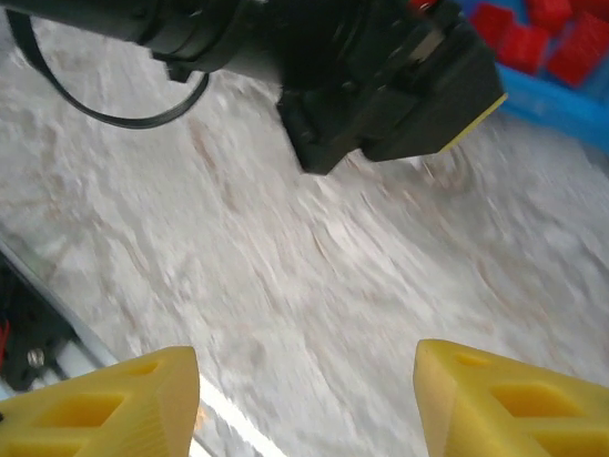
Prompt: What is the full left/right, up/down, forward/back move of the jaws toward the red lego at [591, 40]?
Response: 23.2 centimeters right; 4.1 centimeters up; 29.3 centimeters forward

